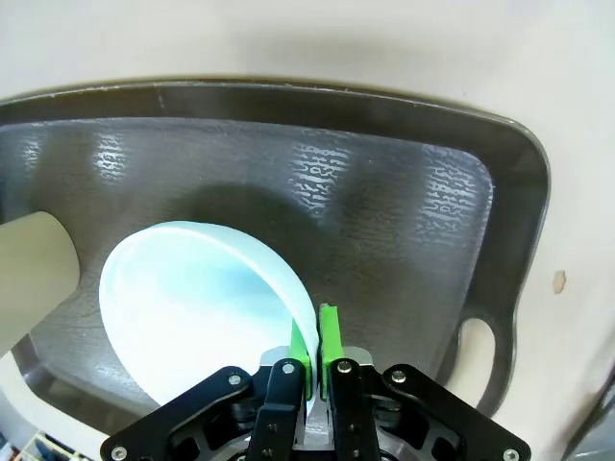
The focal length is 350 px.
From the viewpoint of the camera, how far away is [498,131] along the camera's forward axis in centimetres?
12.6

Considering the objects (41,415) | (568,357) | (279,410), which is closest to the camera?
(279,410)

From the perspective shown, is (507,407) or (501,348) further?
(507,407)

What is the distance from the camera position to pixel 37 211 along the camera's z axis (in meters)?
0.20

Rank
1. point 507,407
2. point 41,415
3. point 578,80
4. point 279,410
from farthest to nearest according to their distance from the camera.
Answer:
point 41,415, point 507,407, point 578,80, point 279,410

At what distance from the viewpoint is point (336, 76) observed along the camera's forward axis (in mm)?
149

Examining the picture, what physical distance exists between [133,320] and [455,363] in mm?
186

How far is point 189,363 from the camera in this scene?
0.566ft

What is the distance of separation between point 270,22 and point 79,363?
1.002ft

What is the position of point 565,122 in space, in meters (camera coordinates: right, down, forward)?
(0.130, -0.059, 0.139)

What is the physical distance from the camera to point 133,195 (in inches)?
7.18

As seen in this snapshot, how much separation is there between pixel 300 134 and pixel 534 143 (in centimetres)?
10.6

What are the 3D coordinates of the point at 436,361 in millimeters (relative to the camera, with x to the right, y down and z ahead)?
(75, 75, 193)

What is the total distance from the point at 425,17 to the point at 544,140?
8.4cm

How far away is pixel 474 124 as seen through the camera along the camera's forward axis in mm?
127

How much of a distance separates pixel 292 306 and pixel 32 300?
17.0 cm

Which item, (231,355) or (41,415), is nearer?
(231,355)

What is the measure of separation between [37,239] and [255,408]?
0.604 feet

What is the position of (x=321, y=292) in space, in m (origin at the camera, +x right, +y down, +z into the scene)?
(0.005, 0.030, 0.186)

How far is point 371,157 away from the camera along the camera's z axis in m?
0.16

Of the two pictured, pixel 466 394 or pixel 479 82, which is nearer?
pixel 479 82

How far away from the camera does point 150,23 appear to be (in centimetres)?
15.0

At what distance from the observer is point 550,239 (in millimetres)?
161
